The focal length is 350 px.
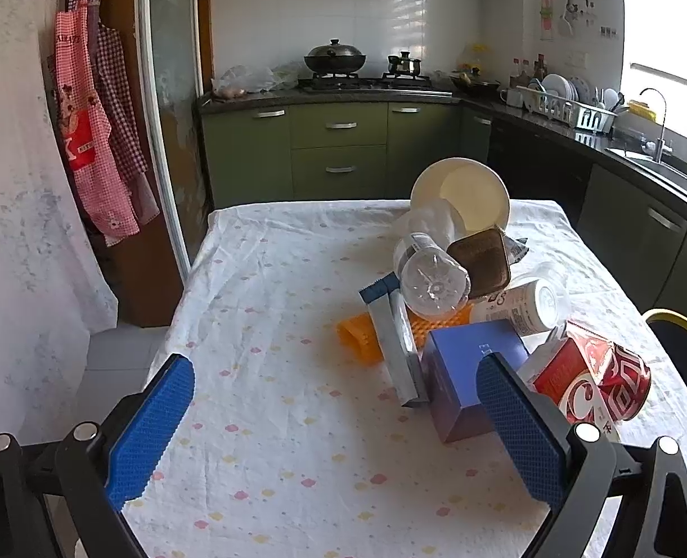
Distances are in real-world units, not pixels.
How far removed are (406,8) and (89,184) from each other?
1935 millimetres

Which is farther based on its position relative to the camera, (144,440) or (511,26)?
(511,26)

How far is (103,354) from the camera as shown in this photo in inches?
44.36

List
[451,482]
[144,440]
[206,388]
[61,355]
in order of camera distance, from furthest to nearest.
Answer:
[61,355]
[206,388]
[451,482]
[144,440]

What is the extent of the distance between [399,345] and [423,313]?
0.044 m

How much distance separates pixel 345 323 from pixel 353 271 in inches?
4.36

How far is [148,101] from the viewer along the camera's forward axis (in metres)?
0.764

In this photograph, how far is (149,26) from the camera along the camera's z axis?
652 millimetres

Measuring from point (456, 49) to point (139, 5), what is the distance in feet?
6.217

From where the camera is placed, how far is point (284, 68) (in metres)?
1.677

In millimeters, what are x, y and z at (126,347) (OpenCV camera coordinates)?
(-864, 284, 1175)

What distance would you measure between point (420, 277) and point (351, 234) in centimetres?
22.0

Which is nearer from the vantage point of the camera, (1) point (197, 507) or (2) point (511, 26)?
(1) point (197, 507)

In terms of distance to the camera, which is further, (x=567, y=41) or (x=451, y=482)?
(x=567, y=41)

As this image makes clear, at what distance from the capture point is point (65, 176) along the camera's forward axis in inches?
28.41

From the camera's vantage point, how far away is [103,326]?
965 millimetres

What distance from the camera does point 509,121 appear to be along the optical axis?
120.0 centimetres

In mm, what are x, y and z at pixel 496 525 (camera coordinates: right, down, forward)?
(110, 175, 182)

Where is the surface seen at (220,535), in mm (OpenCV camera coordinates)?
(-81, 177, 177)

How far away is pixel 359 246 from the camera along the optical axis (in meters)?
0.473

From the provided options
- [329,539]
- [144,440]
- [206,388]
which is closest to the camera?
[144,440]

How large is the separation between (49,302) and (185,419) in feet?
2.569

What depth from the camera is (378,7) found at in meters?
1.564
